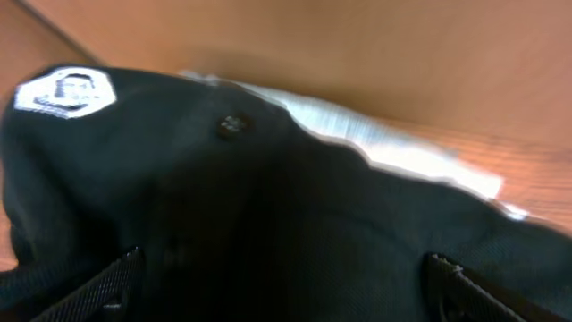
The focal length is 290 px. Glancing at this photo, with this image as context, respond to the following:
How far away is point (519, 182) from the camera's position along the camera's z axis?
24.9 cm

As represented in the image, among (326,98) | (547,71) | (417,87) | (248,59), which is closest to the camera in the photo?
(547,71)

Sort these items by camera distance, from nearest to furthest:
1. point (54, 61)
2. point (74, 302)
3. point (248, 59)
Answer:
point (74, 302) < point (248, 59) < point (54, 61)

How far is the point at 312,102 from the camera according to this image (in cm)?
25.8

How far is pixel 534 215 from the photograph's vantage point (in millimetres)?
237

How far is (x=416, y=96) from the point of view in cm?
21.1

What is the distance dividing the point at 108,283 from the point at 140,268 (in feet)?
0.058

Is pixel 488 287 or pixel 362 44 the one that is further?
pixel 362 44

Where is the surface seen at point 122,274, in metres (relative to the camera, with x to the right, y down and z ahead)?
(-0.047, 0.032, 0.083)

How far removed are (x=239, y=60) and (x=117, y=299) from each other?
0.188 metres

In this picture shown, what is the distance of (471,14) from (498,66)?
45 mm

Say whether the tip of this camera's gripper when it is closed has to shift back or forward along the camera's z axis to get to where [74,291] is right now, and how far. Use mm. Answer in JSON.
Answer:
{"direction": "back", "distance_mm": 30}

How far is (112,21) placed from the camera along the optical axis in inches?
8.63

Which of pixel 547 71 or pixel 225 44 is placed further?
pixel 225 44

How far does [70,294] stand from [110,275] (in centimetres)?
1.3

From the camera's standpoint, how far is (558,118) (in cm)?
19.8

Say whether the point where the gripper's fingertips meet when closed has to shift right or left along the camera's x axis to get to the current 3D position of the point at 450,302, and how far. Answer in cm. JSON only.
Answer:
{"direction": "right", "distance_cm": 4.7}

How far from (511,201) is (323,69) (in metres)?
0.195

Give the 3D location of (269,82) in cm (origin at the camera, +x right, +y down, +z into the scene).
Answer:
(-1.5, -6.8, 25.0)

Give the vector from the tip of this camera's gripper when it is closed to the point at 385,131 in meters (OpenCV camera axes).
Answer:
(0.089, -0.061, 0.163)

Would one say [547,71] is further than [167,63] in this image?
No

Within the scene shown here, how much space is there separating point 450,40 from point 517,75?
0.165 feet

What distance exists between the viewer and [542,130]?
215 mm

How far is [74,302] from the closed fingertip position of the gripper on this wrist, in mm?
56

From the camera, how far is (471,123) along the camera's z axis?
229 millimetres

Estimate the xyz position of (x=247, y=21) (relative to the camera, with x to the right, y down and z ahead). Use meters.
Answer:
(-0.025, -0.088, 0.182)

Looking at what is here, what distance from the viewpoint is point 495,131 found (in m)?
0.232
